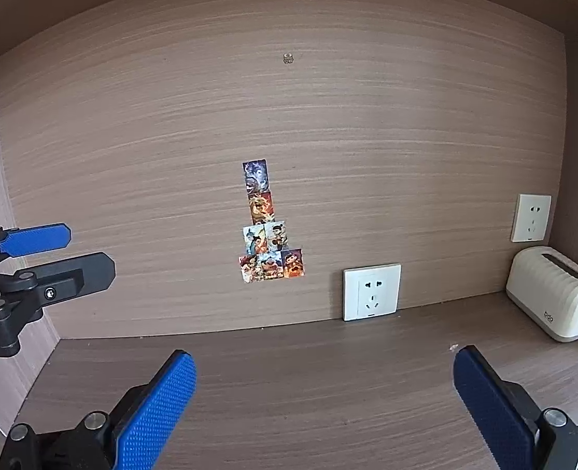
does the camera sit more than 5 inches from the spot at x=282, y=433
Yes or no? yes
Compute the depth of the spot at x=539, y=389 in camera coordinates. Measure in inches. 10.5 inches
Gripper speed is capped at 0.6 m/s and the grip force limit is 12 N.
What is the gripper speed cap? 0.6 m/s
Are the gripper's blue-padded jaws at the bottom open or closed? The jaws are open, with a wide gap between them.
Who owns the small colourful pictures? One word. Unknown
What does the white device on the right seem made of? It seems to be made of plastic.
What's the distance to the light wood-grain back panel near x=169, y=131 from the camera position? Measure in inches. 13.9 inches
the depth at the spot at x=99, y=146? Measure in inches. 13.8 inches
